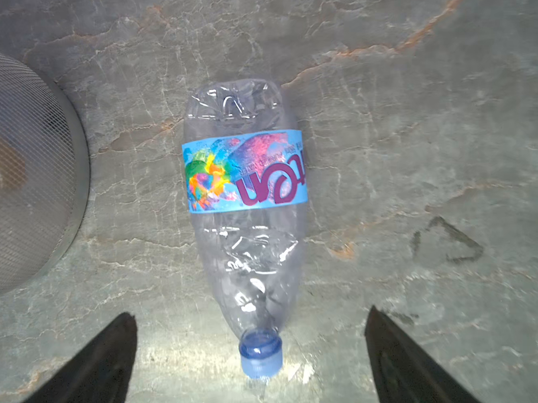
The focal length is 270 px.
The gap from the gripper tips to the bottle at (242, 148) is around eleven centimetres.
